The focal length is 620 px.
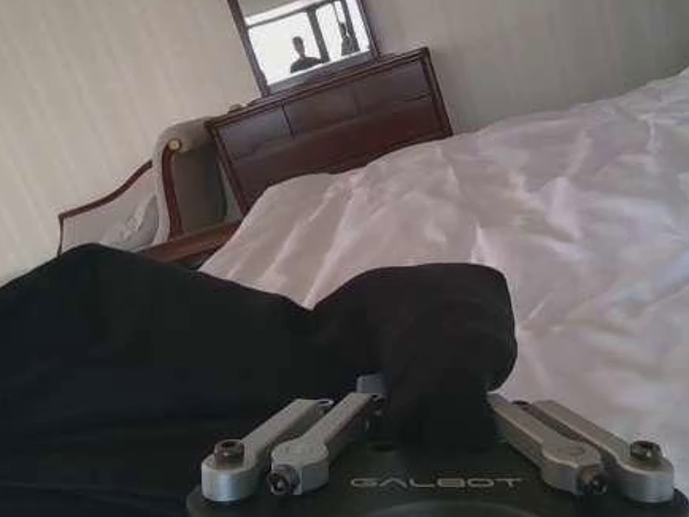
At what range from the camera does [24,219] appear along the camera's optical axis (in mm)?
3868

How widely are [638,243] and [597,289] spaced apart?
0.087 m

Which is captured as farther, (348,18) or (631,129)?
(348,18)

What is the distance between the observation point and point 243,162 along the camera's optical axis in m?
3.174

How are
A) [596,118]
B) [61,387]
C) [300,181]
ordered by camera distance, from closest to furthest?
[61,387] → [596,118] → [300,181]

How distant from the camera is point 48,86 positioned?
3625 millimetres

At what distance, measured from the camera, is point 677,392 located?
36.4 centimetres

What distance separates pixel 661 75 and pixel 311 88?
192.7 cm

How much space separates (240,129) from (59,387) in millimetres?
2986

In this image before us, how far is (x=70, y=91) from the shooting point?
3.622 meters

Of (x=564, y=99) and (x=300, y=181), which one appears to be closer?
(x=300, y=181)

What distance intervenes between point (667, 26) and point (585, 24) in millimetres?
446

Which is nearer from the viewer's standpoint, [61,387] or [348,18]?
[61,387]

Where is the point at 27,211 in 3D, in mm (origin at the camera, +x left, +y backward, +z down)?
(1897, -3853, -283)

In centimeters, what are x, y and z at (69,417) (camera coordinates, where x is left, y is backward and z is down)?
(10.5, -24.6, 6.1)

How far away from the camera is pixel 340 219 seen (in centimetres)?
111.4

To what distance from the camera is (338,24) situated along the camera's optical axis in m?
3.358

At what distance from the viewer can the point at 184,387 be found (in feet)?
0.849

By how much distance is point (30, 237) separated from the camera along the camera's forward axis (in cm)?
390.0

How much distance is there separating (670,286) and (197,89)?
340.5 cm

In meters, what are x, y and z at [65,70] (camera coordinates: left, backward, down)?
(1.568, -3.590, -1.065)

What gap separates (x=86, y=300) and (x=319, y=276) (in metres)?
0.520

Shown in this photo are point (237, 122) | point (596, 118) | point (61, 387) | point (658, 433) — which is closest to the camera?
point (61, 387)
